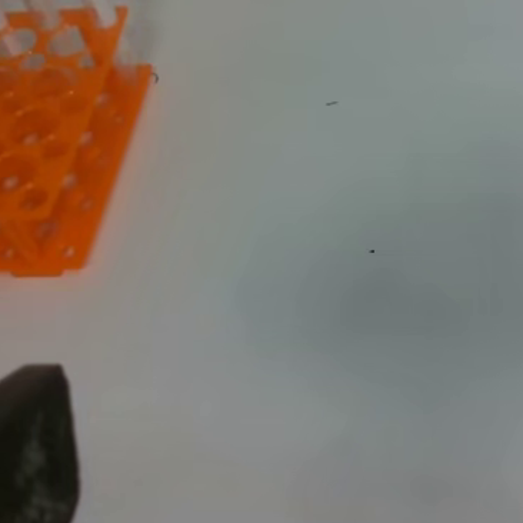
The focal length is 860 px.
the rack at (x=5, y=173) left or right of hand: left
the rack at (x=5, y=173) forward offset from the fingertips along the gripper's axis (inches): 13.4
